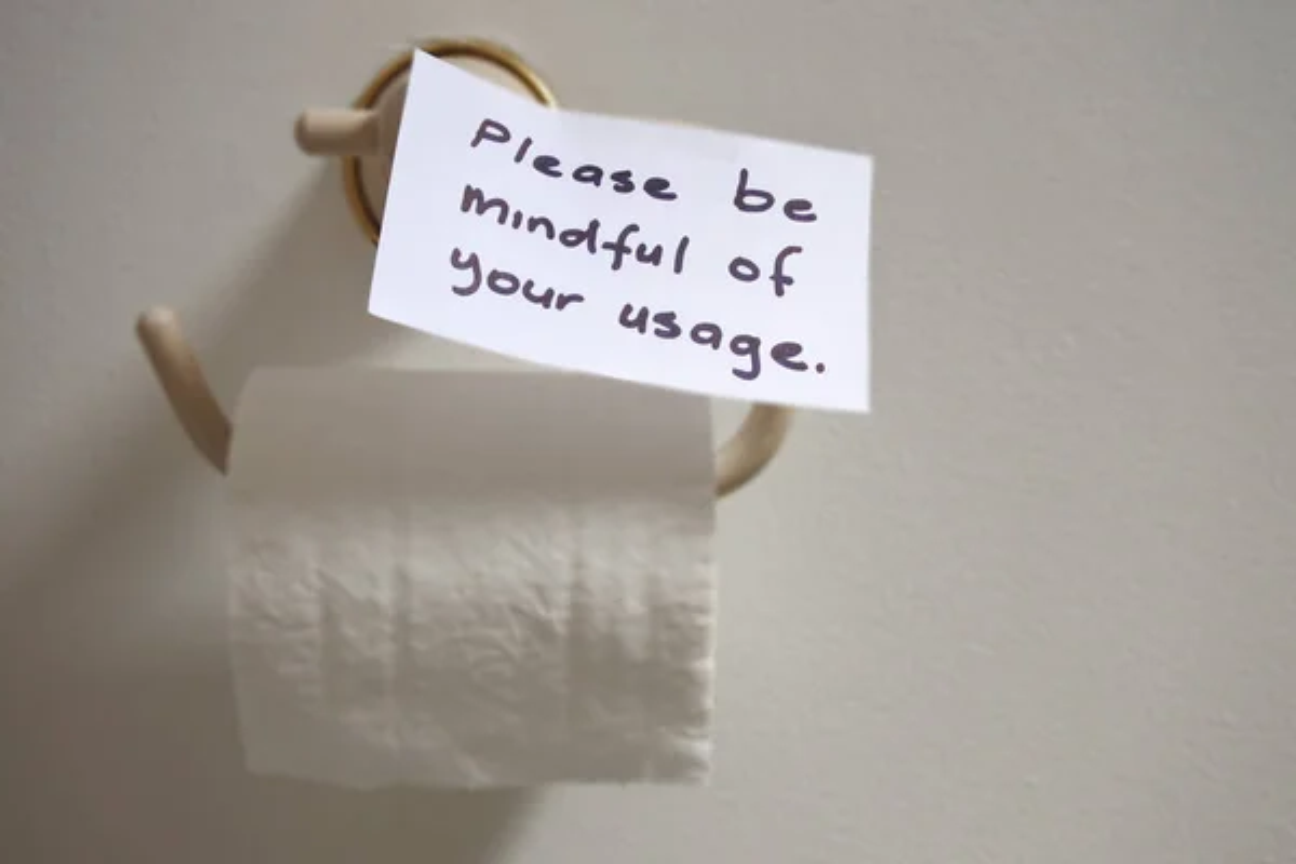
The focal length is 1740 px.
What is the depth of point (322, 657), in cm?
35.6
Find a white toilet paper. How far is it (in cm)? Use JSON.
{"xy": [471, 579], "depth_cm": 35.3}
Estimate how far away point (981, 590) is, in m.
0.420
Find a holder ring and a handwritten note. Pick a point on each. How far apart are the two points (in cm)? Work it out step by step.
Holder ring: at (394, 74), depth ≈ 39.0 cm
Handwritten note: at (629, 247), depth ≈ 33.8 cm
Difference across the image ≈ 6.9 cm
Depth difference = 39.0 - 33.8 = 5.2 cm
Distance = sqrt(difference across the image^2 + depth difference^2) = sqrt(6.9^2 + 5.2^2) = 8.6 cm
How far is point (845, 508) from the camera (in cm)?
41.5
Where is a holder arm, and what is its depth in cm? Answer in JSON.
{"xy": [214, 420], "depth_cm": 36.3}
